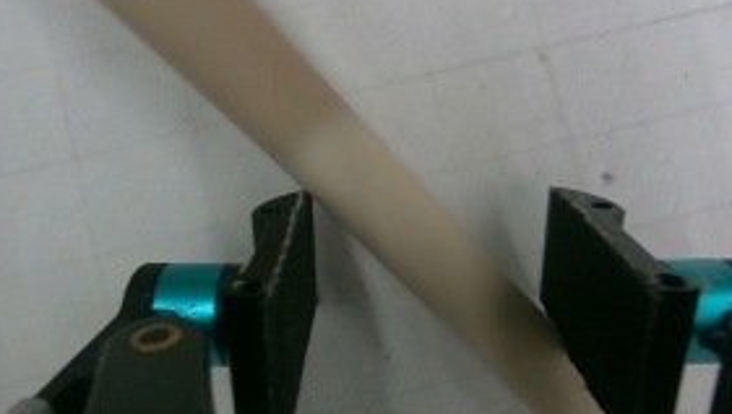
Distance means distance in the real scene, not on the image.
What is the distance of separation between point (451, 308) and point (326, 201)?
3.1cm

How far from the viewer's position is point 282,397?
7.1cm

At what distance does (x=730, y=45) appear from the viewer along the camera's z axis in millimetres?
111

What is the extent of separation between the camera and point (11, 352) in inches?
4.09

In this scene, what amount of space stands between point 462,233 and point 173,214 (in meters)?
0.055

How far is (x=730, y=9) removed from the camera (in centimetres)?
11.2

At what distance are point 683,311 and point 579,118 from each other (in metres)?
0.055

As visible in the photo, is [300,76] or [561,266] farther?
[300,76]

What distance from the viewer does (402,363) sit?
0.105 meters

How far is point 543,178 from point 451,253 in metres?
0.023

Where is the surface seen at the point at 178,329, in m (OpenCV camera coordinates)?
(-0.022, 0.014, 0.066)

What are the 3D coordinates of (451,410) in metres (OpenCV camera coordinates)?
(0.016, 0.038, 0.104)

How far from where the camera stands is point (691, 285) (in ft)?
0.208

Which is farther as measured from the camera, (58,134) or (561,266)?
(58,134)

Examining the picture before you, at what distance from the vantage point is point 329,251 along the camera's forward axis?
108 mm

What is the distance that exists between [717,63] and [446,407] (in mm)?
85

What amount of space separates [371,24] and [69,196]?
66 millimetres

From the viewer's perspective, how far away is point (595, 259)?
0.075m

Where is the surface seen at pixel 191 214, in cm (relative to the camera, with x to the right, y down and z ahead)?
(-3.3, 0.2, 10.7)

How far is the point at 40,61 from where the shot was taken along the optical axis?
4.34 inches
